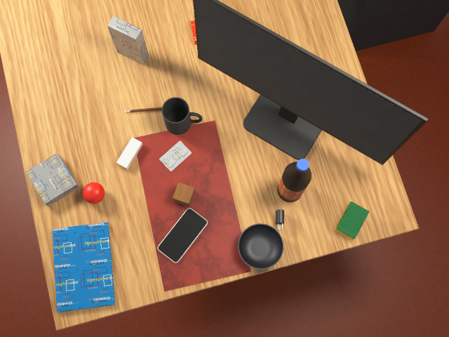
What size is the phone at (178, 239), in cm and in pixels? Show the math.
Physical size ~ 15.2 cm
Edges: (166, 256), (198, 214)
Size in the image = sqrt((198 - 166)**2 + (256 - 214)**2) = 53 px
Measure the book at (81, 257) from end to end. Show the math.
Physical size ~ 23.6 cm
Edges: (79, 225), (86, 308)
Size in the image = sqrt((86 - 79)**2 + (308 - 225)**2) = 83 px
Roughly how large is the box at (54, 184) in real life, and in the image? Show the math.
Physical size ~ 12.2 cm
Edges: (41, 162), (63, 197)
Size in the image = sqrt((63 - 41)**2 + (197 - 162)**2) = 41 px
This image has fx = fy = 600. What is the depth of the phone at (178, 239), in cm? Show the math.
Distance from the camera = focal length * physical size / size in the image = 600 * 15.2 / 53 = 172.1 cm
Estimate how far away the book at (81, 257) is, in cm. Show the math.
Distance from the camera = focal length * physical size / size in the image = 600 * 23.6 / 83 = 170.6 cm
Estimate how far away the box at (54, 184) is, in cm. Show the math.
Distance from the camera = focal length * physical size / size in the image = 600 * 12.2 / 41 = 178.5 cm
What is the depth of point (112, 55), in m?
1.910
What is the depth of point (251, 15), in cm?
194.8
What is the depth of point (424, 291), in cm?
252.3
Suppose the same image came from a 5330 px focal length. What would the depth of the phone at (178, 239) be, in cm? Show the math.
Distance from the camera = focal length * physical size / size in the image = 5330 * 15.2 / 53 = 1528.6 cm
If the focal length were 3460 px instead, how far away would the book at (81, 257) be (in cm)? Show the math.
Distance from the camera = focal length * physical size / size in the image = 3460 * 23.6 / 83 = 983.8 cm
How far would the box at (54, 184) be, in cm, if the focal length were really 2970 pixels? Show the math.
Distance from the camera = focal length * physical size / size in the image = 2970 * 12.2 / 41 = 883.8 cm
